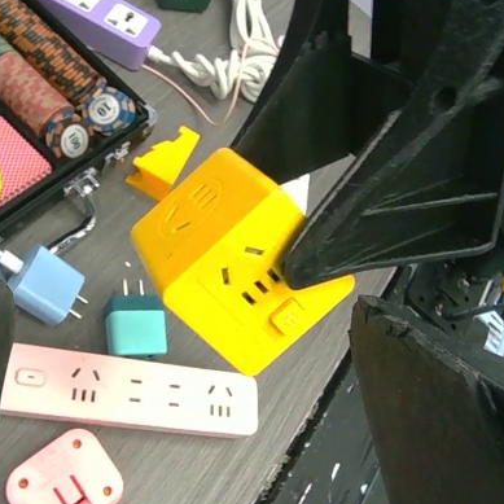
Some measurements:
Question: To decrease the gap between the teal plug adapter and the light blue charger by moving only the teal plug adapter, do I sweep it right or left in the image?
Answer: left

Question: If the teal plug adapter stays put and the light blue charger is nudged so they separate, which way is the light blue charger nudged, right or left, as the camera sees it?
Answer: left

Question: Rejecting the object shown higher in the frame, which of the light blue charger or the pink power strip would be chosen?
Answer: the pink power strip

